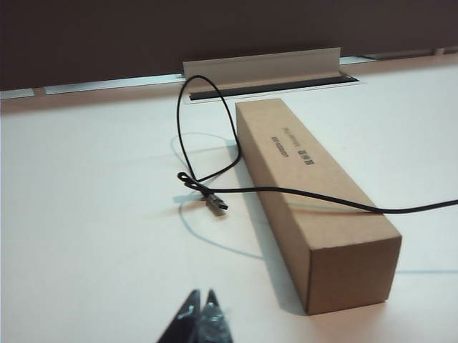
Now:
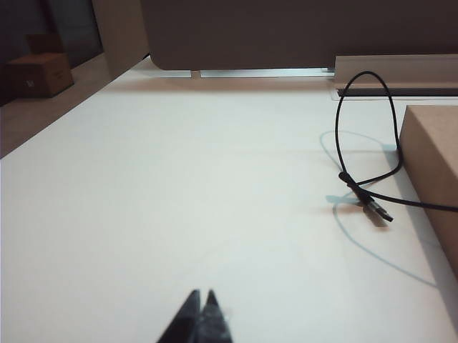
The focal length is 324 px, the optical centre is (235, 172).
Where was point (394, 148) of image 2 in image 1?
[234, 143]
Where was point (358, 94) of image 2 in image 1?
[206, 96]
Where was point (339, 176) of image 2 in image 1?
[178, 176]
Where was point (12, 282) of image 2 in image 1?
out of view
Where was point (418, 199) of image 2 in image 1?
[253, 184]
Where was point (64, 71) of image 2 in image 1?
out of view
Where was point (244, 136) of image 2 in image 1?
[93, 151]
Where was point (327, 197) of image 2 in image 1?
[174, 198]
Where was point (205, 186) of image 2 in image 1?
[45, 212]
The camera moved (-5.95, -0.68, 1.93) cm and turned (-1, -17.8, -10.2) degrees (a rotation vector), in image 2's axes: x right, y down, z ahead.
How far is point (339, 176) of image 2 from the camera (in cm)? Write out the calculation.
Match in image 1: (178, 176)
Lens distortion: small
Corrected for the turn = (178, 176) rotated by (1, 17.8, 10.2) degrees = (280, 169)
Disparity in x = 280 - 339 = -59 px
Pixels from centre = 280 - 235 = 45 px
Depth = (focal length * move right - pixels from centre * move ahead) / disparity = (324 * (-5.95) - 45 * 1.93) / (-59) = (-1927.8 - 86.85) / (-59) = -2014.65 / (-59) = 34.1 cm
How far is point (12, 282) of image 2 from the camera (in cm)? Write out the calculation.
Match in image 1: out of view, so can't triangulate
Depth by eye: about 28.5 cm
